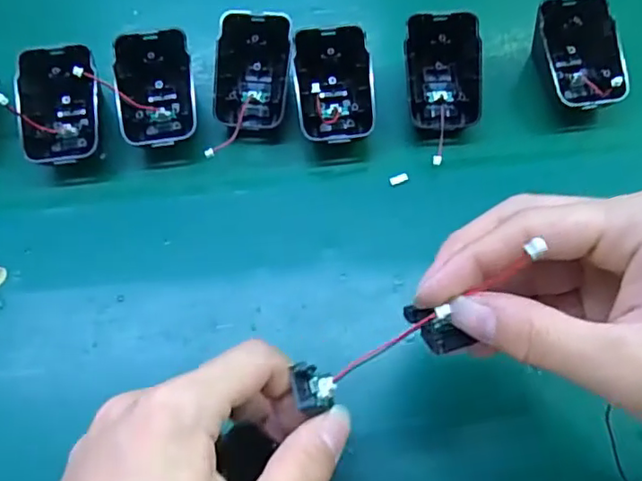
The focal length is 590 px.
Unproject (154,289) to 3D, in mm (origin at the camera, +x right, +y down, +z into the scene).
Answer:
(-88, 26, 317)

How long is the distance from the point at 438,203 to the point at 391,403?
0.11 meters

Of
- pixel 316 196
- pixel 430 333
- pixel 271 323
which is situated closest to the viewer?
pixel 430 333

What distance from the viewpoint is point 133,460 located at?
0.18 metres

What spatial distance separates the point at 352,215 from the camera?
0.33m

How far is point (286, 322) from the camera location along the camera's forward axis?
0.30 m

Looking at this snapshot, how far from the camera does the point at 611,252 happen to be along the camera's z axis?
0.19 m

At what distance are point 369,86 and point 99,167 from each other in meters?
0.17

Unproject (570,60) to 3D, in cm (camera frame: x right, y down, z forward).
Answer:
(15.7, -11.4, 37.1)

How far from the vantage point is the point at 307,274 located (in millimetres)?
317

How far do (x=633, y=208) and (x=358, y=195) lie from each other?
0.17 metres

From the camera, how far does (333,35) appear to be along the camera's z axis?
35.4 centimetres

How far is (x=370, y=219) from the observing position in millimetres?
331

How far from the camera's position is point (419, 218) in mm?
327

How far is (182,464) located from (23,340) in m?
0.17

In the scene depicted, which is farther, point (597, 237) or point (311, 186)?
point (311, 186)

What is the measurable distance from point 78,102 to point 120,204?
0.232 feet

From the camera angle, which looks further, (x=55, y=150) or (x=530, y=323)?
(x=55, y=150)

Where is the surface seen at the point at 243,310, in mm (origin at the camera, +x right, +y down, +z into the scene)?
(-40, 36, 309)

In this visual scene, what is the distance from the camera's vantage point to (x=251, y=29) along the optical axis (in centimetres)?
35.9

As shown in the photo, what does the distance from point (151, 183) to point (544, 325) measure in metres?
0.25

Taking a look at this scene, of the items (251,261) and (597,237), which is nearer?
(597,237)

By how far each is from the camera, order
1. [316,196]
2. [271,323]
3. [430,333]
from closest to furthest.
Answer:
[430,333] → [271,323] → [316,196]
